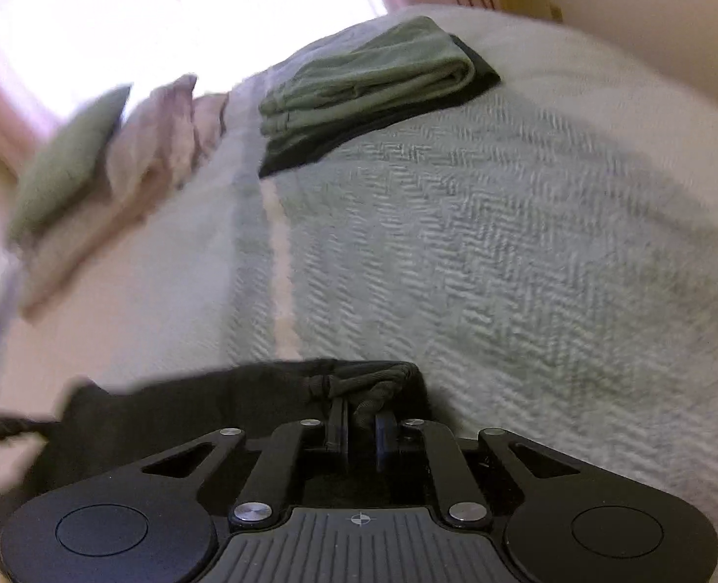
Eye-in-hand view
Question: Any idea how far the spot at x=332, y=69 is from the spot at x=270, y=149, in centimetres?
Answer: 15.7 cm

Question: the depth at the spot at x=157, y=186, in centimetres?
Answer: 61.6 cm

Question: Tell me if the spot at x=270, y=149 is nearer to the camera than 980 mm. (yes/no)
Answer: yes

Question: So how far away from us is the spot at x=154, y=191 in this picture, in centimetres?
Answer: 62.0 cm

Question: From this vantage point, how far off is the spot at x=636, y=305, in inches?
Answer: 5.6 in

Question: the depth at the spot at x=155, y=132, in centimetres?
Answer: 62.3 cm

